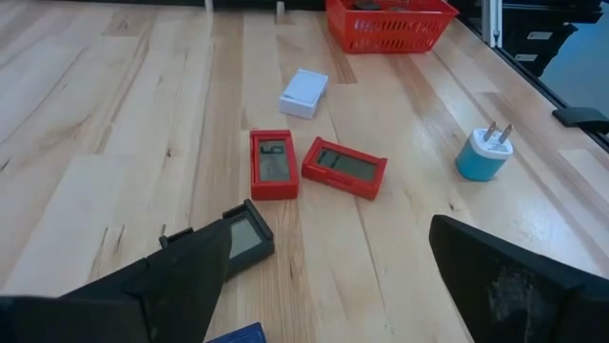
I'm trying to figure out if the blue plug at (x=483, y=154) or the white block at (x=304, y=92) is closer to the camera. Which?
the blue plug
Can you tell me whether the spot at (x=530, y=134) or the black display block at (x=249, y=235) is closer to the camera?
the black display block at (x=249, y=235)
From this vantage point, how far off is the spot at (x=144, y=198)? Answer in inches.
9 inches
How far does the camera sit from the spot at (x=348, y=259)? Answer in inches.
8 inches
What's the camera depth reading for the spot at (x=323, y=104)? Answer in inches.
13 inches
